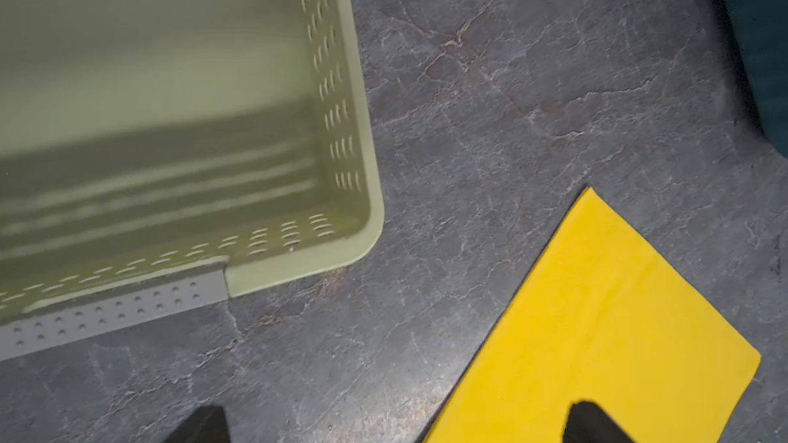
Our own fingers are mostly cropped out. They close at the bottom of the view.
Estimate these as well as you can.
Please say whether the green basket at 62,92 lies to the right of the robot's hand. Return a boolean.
false
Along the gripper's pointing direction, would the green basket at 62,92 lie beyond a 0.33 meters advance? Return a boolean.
false
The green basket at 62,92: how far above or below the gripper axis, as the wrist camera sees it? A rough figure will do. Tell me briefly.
About 0.03 meters up.
